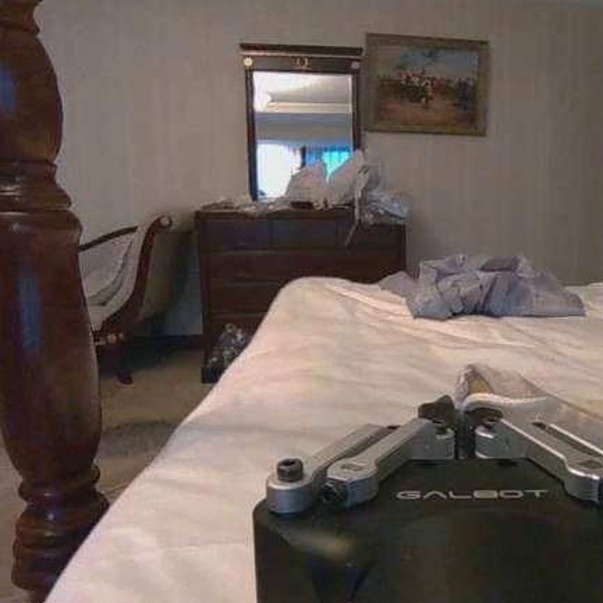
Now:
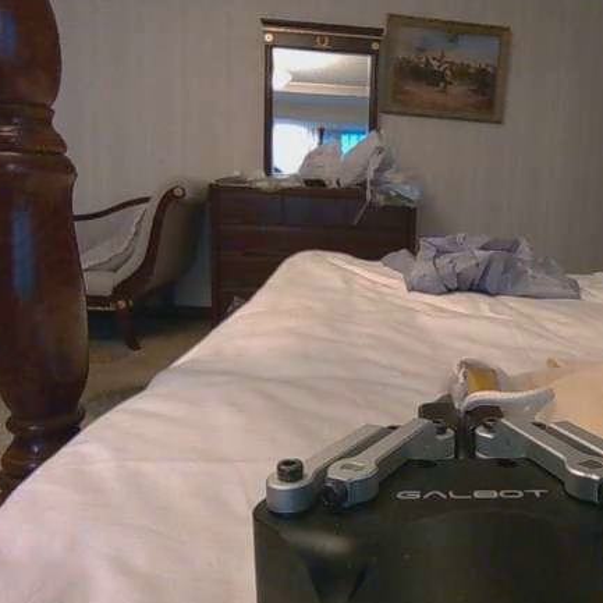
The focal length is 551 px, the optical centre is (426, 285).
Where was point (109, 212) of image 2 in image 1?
[94, 244]
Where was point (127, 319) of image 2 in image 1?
[117, 353]
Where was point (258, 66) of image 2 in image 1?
[239, 90]
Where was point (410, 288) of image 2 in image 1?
[415, 315]
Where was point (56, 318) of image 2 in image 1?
[67, 378]
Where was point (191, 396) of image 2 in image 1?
[222, 460]
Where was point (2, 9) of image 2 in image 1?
[0, 66]
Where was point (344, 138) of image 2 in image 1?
[326, 155]
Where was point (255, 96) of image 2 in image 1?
[237, 120]
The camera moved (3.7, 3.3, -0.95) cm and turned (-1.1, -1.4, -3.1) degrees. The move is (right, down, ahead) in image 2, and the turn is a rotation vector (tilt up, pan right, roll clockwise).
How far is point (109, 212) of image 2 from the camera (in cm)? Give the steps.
Match in image 1: (94, 244)
Lens distortion: small
Corrected for the turn = (94, 244) rotated by (1.1, 1.4, 3.1) degrees = (114, 217)
Shift in x = 114 - 109 = 5 px, too small to triangulate
Depth by eye ≈ 319.6 cm
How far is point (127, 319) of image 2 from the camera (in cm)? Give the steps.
Match in image 1: (117, 353)
Lens distortion: small
Corrected for the turn = (117, 353) rotated by (1.1, 1.4, 3.1) degrees = (132, 325)
Shift in y = 325 - 319 = 6 px, too small to triangulate
Depth by eye ≈ 272.8 cm
